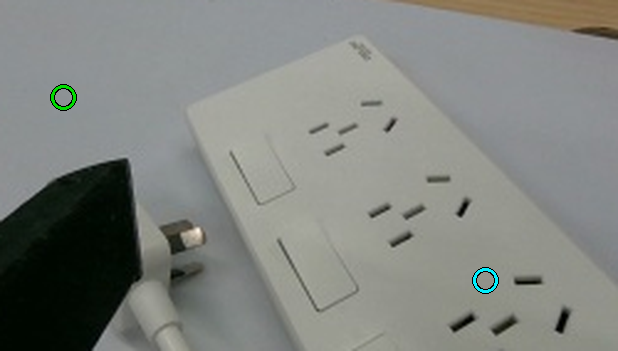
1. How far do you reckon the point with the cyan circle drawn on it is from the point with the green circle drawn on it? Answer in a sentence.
A straight line from the point with the cyan circle drawn on it to the point with the green circle drawn on it would be 22.5 cm long.
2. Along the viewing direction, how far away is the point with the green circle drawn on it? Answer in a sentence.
Judging by eye, the point with the green circle drawn on it is 27.6 cm from the camera.
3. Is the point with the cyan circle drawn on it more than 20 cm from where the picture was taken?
No
